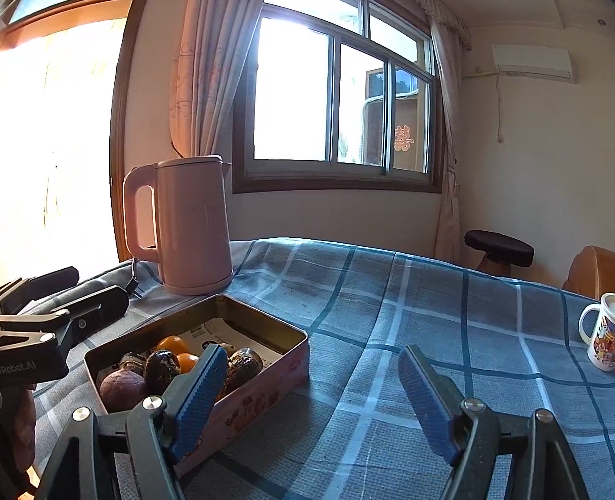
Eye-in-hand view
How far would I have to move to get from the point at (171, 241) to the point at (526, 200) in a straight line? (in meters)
It's about 2.509 meters.
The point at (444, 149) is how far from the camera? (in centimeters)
I'd estimate 204.4 centimeters.
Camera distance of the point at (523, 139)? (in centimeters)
About 163.9 centimeters.
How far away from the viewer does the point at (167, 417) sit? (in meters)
It's roughly 0.065 meters from the lens.
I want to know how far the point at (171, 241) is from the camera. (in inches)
About 16.1 inches.
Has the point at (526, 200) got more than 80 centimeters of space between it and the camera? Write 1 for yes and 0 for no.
1
